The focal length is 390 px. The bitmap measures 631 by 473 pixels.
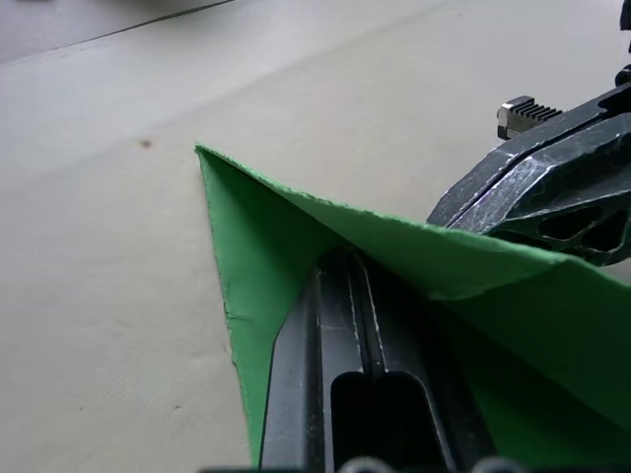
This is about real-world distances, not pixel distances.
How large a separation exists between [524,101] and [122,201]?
12.9 cm

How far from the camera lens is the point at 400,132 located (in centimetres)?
14.6

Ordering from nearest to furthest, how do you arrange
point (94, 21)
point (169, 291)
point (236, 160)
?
point (169, 291), point (236, 160), point (94, 21)

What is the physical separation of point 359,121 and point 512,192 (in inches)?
3.23

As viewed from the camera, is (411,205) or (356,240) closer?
(356,240)

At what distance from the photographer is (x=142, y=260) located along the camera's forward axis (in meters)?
0.097

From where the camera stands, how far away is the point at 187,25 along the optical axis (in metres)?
0.163

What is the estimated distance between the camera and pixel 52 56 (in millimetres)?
135

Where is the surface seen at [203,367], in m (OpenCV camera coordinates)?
(-0.024, 0.029, 0.084)

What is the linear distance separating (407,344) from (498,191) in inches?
1.43

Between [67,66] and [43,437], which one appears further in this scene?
[67,66]

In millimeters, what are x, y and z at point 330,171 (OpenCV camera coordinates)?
(5, -21, 128)

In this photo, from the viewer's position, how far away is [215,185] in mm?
114

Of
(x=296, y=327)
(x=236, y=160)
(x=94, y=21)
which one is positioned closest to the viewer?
(x=296, y=327)

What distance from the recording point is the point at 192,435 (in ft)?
0.249

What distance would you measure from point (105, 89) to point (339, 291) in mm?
114

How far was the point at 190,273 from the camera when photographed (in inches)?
3.81

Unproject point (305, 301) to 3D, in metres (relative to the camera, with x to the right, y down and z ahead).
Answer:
(-0.002, 0.012, 0.073)

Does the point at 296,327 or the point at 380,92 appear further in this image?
the point at 380,92

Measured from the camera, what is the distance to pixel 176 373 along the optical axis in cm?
8.2

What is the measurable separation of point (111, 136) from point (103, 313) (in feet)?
0.197

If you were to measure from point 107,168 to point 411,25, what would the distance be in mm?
160

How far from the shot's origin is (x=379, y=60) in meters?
0.170
